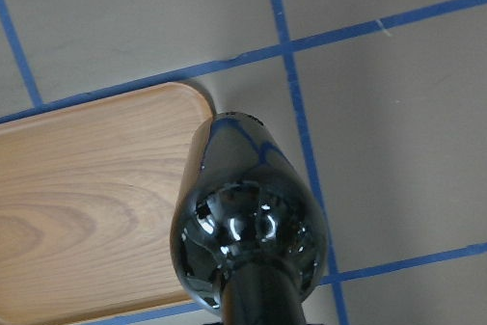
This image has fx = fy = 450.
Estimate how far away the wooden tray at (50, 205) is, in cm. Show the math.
Actual size ≈ 22.8 cm
Edges: (55, 111), (105, 316)
Apparent size = sqrt((105 - 55)^2 + (316 - 111)^2) = 211 px
Depth = focal length * actual size / apparent size = 450 * 22.8 / 211 = 48.6 cm
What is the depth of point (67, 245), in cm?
47.4
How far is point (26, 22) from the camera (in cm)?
41.0
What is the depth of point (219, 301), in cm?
18.8
